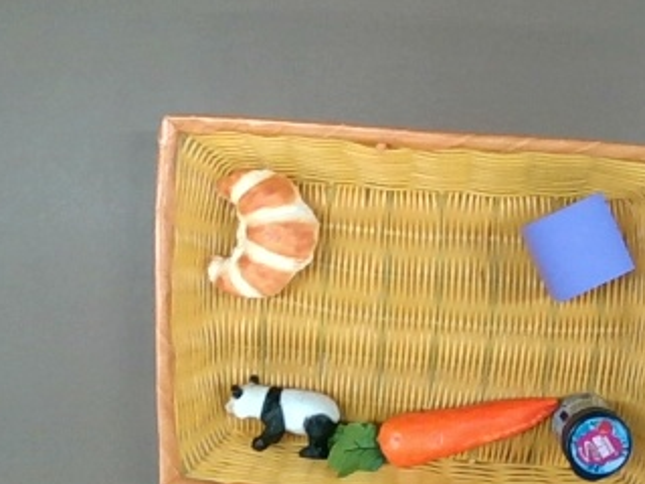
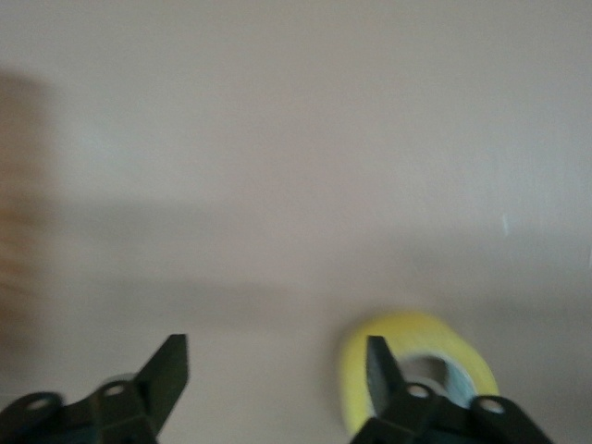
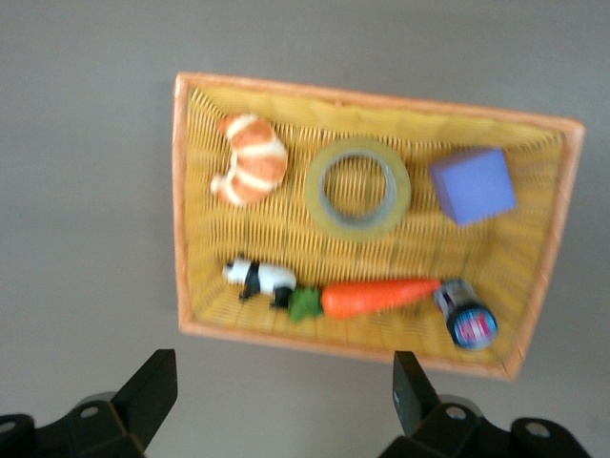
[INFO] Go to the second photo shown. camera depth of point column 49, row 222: 11.7 in.
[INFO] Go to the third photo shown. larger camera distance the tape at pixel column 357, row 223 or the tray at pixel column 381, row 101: The tape.
